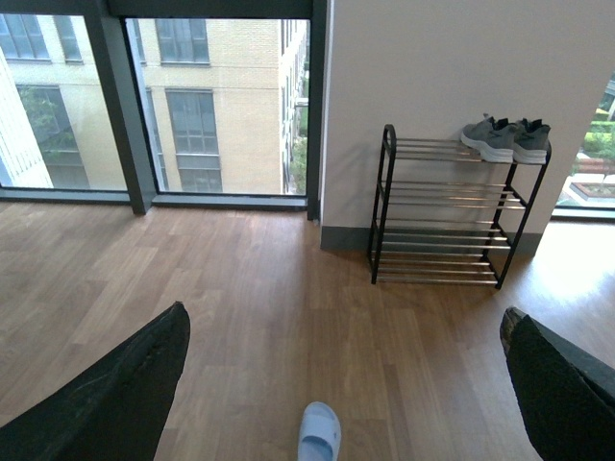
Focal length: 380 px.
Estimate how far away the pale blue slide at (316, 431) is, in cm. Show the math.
Actual span ≈ 8.7 cm
Edges: (300, 431), (340, 431)
Span in the image = 340 - 300 = 40 px
Distance = focal length * actual span / span in the image = 380 * 8.7 / 40 = 82.6 cm
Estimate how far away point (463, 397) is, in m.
0.93
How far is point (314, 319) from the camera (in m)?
1.15
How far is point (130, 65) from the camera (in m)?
1.61
